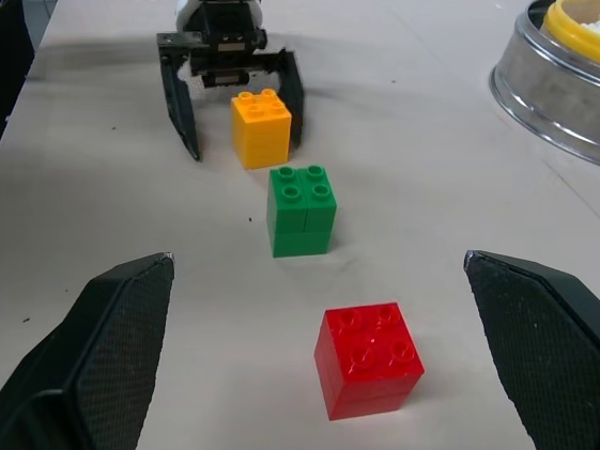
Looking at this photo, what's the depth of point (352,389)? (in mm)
149 mm
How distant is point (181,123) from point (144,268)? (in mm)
205 mm
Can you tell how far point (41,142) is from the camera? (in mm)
270 mm
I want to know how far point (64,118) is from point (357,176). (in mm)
210 mm
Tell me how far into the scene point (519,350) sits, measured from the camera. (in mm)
82 mm
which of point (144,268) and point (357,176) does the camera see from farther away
Point (357,176)
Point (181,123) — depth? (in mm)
267 mm
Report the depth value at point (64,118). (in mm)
291 mm
